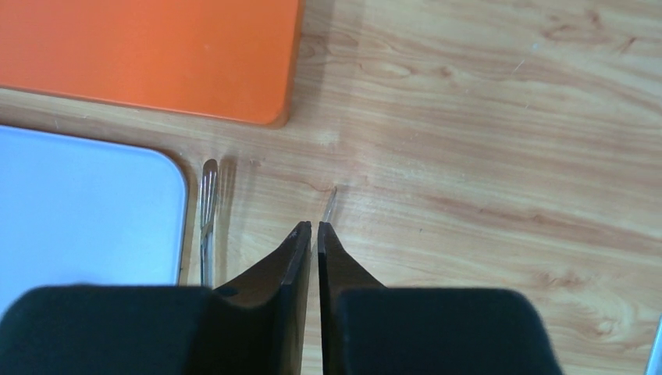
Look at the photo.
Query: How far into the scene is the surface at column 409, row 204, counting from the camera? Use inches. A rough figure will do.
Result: Roughly 12 in from the viewpoint.
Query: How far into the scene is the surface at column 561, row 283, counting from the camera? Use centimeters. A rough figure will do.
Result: The surface at column 561, row 283 sits about 32 cm away.
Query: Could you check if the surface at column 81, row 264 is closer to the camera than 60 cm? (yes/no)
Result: yes
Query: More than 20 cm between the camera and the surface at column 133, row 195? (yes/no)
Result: yes
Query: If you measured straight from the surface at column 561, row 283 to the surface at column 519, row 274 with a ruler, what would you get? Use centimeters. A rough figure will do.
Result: roughly 4 cm
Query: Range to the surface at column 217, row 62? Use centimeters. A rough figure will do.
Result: I'd estimate 21 cm.
